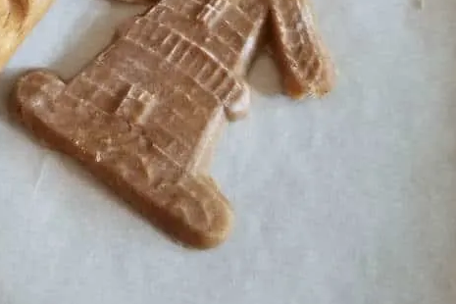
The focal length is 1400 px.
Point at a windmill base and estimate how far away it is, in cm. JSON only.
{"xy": [125, 160], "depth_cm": 32.1}
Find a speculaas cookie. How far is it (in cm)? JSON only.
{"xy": [202, 48], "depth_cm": 33.6}
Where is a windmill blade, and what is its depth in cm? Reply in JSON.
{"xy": [298, 40], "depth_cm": 34.0}
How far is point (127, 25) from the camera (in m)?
0.34
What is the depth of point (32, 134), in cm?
33.1
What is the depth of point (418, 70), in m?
0.34
